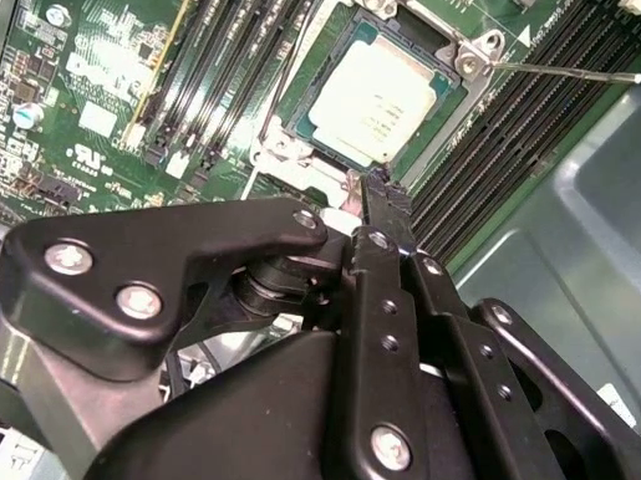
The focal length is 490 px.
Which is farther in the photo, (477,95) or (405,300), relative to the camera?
(477,95)

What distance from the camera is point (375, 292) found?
0.097 meters

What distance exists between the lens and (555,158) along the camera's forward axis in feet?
0.729

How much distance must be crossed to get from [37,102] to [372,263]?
0.571ft

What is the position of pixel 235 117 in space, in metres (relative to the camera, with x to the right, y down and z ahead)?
(-0.036, -0.052, 0.210)

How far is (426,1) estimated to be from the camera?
186mm

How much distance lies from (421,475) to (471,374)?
28 millimetres

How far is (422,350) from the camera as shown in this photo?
107mm

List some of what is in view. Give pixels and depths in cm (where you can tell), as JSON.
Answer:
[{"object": "cpu", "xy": [372, 106], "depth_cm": 20.1}, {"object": "socket", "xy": [313, 76], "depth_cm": 20.1}, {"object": "thin lever", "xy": [565, 70]}]

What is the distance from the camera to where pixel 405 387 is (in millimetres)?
75

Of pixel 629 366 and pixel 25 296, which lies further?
pixel 629 366

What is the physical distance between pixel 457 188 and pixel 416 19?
0.256 feet

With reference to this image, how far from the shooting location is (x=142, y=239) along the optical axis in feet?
0.270

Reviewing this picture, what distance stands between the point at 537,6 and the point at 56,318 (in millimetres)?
198

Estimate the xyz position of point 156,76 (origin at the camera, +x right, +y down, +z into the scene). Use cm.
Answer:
(-6.6, -6.6, 20.0)

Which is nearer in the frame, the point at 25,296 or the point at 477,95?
the point at 25,296

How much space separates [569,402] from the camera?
0.100 m

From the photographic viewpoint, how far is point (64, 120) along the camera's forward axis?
212 millimetres
